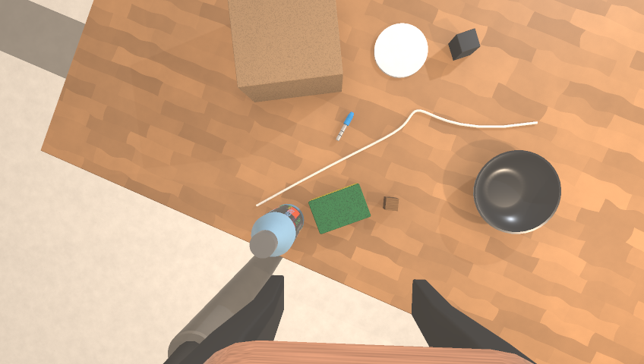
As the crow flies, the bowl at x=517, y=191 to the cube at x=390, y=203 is 0.21 m.
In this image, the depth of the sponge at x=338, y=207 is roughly 0.40 m.
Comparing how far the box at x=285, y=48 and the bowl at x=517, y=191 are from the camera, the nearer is the box.
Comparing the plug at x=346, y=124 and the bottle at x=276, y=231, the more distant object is the plug.
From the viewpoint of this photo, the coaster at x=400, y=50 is 0.41 m away.
